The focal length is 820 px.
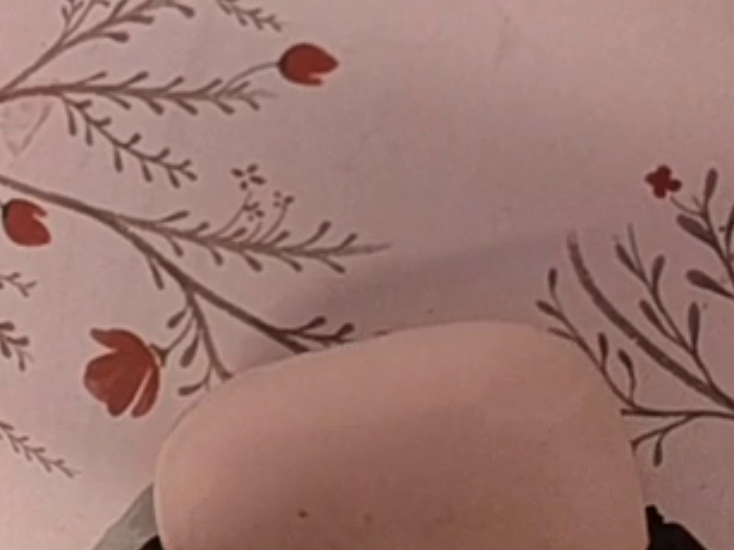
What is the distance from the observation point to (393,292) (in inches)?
3.98

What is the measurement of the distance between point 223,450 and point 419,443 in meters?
0.020

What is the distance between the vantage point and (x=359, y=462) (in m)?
0.082

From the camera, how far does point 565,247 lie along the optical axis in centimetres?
9.9

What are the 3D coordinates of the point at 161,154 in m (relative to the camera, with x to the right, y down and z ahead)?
(-0.027, -0.015, 0.103)

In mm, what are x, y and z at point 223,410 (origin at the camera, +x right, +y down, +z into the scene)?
(-15, 14, 85)

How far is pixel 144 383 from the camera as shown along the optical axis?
104mm

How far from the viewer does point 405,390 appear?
0.272ft

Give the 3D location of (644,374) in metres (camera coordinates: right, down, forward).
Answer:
(0.035, 0.013, 0.099)

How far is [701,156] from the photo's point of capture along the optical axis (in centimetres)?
9.7

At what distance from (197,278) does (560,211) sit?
1.84 inches

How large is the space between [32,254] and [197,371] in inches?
1.10

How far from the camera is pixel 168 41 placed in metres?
0.102

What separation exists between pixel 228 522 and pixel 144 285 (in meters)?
0.036

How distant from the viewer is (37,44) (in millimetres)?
104

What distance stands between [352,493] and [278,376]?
15mm

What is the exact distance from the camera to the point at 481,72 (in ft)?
0.325
